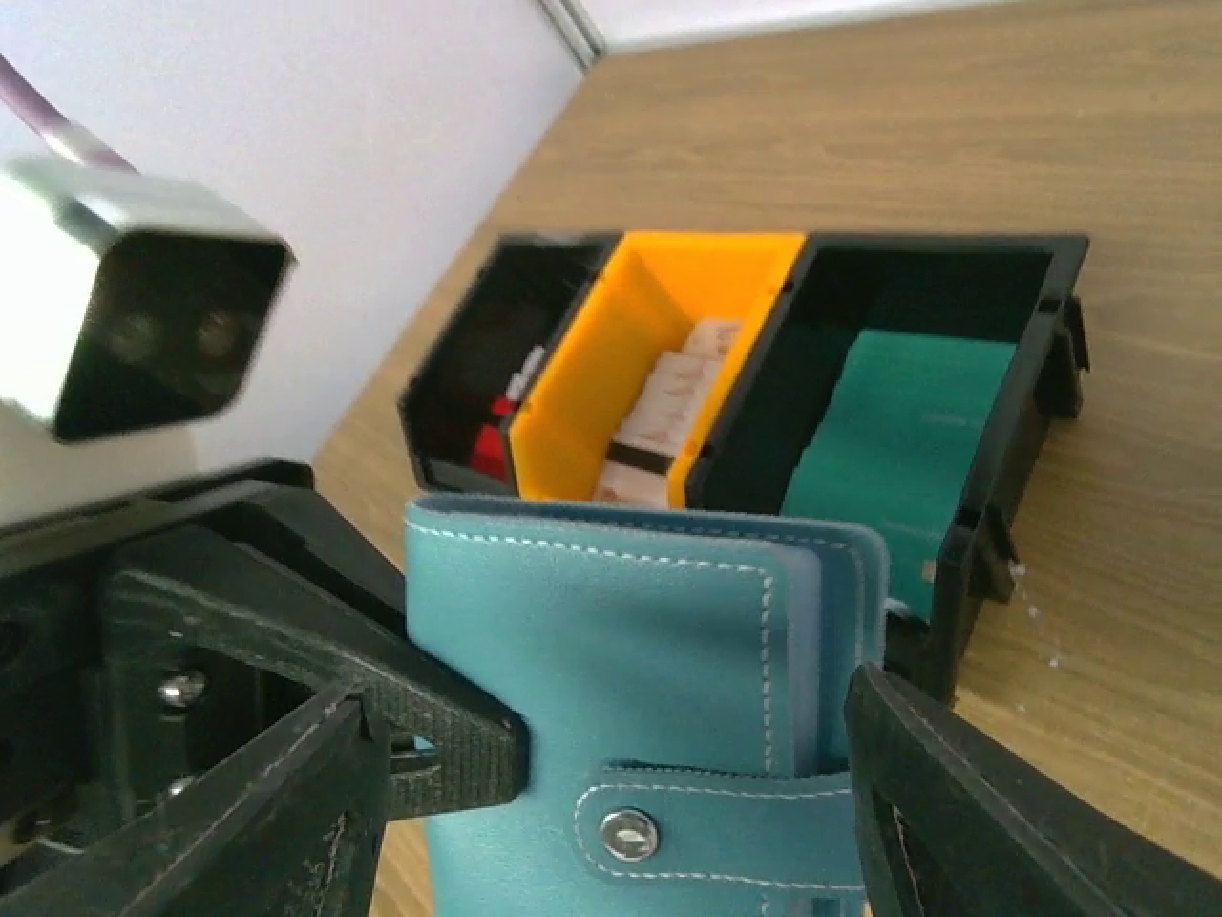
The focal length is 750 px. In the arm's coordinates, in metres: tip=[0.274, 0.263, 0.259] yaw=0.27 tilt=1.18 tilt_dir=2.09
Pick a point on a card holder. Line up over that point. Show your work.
Card holder: pixel (673, 654)
Where the gripper would land: (717, 769)
Gap right in the image ≈ 0.000 m
Gap up in the image ≈ 0.015 m
Image right, in the arm's axes = (cos(yaw), sin(yaw)) = (cos(0.27), sin(0.27)) = (0.964, 0.267)
Image up, in the arm's axes = (-sin(yaw), cos(yaw)) = (-0.267, 0.964)
Move = gap right * image right + gap up * image up = 0.000 * (0.964, 0.267) + 0.015 * (-0.267, 0.964) = (-0.004, 0.014) m
Goal = tip + move = (0.274, 0.263) + (-0.004, 0.014) = (0.270, 0.277) m
Length of the move = sqrt((-0.004)^2 + 0.014^2) = 0.015 m
Lined up to begin with (within 0.02 m)? 0.015 < 0.02, so yes
